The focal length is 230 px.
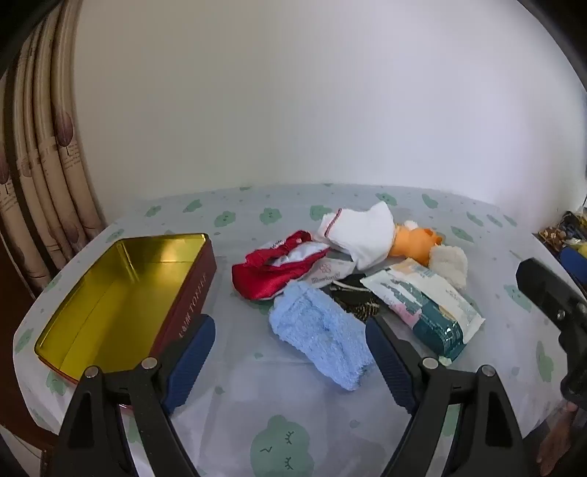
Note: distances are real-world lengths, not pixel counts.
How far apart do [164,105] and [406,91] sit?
0.619 metres

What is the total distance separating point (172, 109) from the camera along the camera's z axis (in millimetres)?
444

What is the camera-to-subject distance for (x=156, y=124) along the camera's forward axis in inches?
18.32

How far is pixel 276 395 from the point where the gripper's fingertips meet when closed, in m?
0.077

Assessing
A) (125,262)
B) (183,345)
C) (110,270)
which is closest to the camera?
(183,345)

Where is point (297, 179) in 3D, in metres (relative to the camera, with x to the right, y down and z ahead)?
(0.018, -0.183, 0.548)

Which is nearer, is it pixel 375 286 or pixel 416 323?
pixel 416 323

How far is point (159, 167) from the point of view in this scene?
539mm

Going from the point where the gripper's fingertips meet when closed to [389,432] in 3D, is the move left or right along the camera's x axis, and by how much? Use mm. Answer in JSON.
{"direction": "right", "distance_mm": 71}

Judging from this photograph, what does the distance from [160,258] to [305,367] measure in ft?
0.853

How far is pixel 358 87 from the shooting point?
0.403 m

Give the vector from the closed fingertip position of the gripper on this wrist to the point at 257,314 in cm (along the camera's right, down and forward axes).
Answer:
(-3.3, 2.9, 9.1)

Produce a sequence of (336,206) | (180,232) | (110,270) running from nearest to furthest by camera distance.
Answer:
(110,270) < (180,232) < (336,206)

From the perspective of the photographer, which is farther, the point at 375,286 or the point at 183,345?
the point at 375,286

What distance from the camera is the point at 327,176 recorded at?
0.539 m

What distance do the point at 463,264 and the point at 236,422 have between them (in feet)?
0.927

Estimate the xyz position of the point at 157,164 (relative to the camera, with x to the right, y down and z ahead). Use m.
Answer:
(-0.387, -0.252, 0.534)

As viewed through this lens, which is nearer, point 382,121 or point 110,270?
point 110,270

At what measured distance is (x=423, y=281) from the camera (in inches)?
8.36

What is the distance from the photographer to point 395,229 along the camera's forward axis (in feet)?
0.866

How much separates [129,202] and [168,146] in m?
0.263

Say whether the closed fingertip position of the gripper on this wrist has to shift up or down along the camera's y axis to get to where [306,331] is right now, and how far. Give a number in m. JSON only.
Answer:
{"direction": "down", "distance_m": 0.031}

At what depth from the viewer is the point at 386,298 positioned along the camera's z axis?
0.210 meters

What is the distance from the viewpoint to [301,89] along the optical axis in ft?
1.375

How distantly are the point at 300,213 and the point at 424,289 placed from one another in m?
0.277

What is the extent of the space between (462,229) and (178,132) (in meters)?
0.705

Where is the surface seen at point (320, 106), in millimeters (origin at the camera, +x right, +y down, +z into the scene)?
(70, -337, 440)
